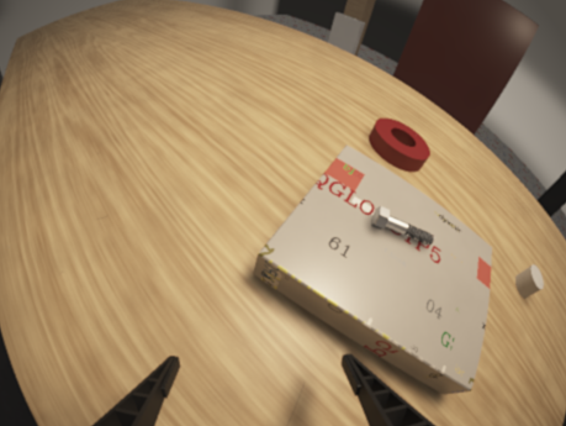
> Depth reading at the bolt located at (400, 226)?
15.6 cm.
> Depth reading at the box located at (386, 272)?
14.4 cm.
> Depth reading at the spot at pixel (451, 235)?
17.6 cm.
